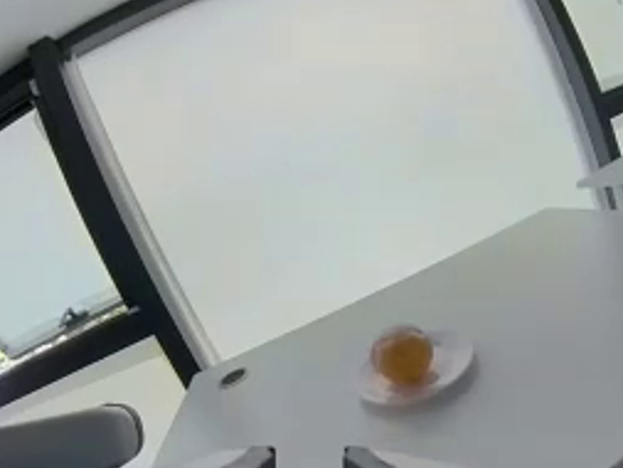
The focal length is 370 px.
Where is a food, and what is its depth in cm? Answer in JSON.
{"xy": [402, 355], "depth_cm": 38.7}
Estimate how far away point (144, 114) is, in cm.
102.4
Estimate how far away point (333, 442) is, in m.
0.373
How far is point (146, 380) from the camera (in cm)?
109.0
